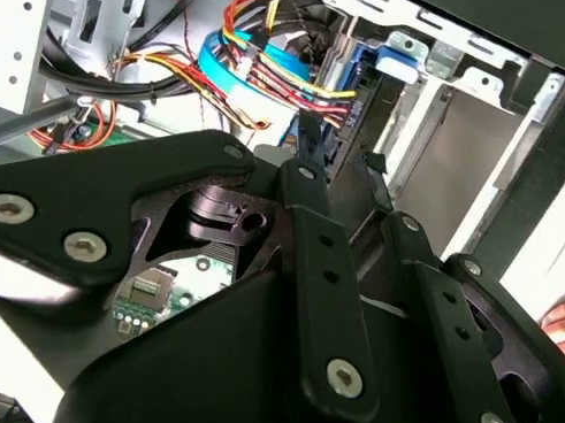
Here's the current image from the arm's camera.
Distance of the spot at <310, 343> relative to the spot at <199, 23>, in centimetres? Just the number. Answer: 30.6
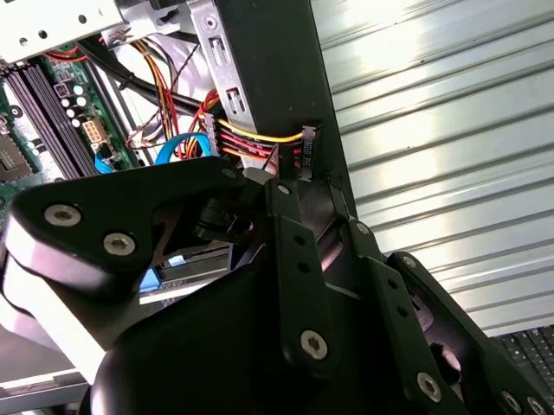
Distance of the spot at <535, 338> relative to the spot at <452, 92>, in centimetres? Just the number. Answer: 46.5
